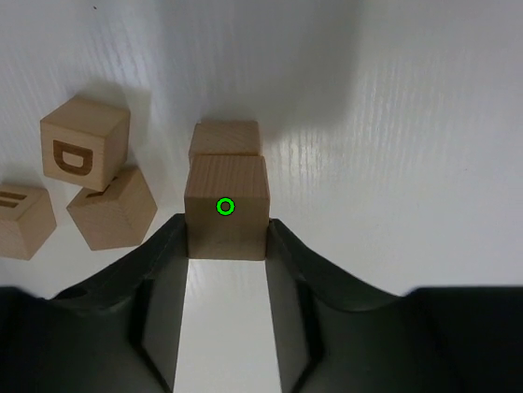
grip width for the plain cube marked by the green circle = 1.2 inches.
